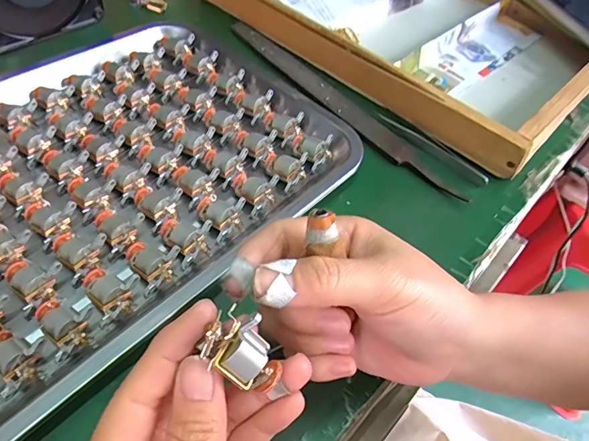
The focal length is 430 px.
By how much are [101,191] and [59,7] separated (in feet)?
0.82

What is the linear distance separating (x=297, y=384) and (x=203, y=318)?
0.04 meters

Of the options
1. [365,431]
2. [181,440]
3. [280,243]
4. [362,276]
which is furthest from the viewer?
[365,431]

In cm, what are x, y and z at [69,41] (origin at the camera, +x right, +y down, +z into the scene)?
(-23.2, -18.5, 44.1)

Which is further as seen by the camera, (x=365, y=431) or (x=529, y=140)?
(x=529, y=140)

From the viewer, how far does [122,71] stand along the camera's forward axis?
37.6 cm

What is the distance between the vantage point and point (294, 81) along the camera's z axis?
41.7 cm

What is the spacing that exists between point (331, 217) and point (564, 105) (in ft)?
1.03

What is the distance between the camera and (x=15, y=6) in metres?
0.39

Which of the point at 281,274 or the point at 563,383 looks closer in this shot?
the point at 281,274

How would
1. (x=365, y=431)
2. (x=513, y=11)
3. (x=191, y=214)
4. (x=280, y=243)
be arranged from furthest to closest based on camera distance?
(x=513, y=11)
(x=191, y=214)
(x=365, y=431)
(x=280, y=243)

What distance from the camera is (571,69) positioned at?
497mm

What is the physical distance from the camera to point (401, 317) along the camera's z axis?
0.569 feet

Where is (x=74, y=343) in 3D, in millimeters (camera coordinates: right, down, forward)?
(-118, 66, 230)

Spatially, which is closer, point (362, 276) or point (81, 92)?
point (362, 276)

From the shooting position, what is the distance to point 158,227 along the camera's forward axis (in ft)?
0.94

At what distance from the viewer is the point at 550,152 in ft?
1.28

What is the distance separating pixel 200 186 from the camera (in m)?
0.31

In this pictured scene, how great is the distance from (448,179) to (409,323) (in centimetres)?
20.6

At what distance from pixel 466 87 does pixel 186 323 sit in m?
0.40

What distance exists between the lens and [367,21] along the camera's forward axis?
486 mm

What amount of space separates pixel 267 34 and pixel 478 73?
0.23 metres

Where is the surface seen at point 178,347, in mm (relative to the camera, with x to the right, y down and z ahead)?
(-42, 46, 156)
